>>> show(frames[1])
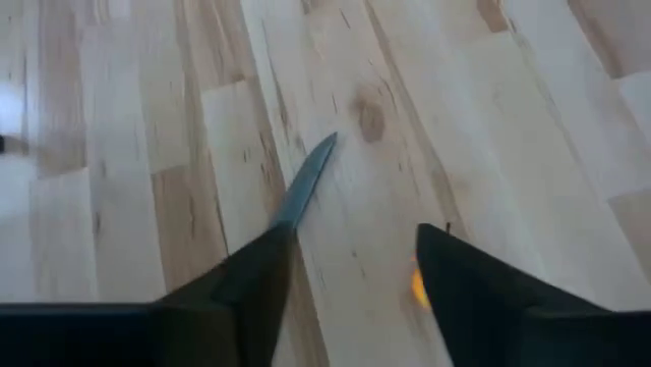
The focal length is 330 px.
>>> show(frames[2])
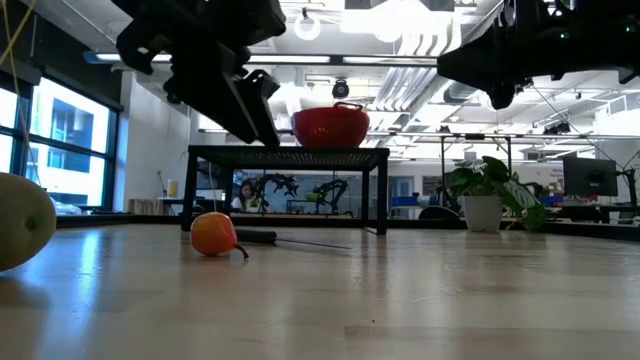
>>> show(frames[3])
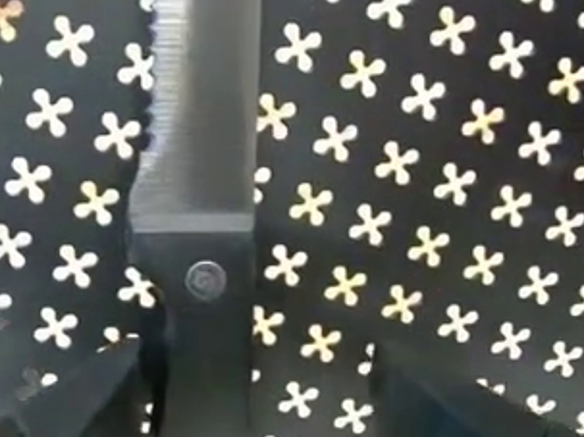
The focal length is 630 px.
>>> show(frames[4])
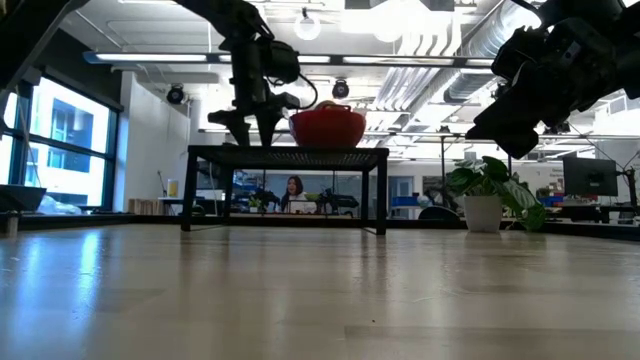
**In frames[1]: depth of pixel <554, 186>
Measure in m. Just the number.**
0.20

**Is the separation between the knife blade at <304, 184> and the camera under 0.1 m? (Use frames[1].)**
no

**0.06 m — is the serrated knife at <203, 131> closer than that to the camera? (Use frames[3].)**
no

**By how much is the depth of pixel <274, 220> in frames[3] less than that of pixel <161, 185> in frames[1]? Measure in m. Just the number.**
0.12

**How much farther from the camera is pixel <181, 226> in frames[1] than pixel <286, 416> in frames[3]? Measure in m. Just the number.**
0.10

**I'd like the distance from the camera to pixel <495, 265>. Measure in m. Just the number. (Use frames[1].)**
0.07

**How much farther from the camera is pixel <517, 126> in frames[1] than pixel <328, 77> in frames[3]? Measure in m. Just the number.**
0.11

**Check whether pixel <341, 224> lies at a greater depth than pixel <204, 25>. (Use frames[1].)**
no

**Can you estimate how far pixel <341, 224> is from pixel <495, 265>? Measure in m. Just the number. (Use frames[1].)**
0.14

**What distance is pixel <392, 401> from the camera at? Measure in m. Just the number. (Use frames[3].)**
0.09

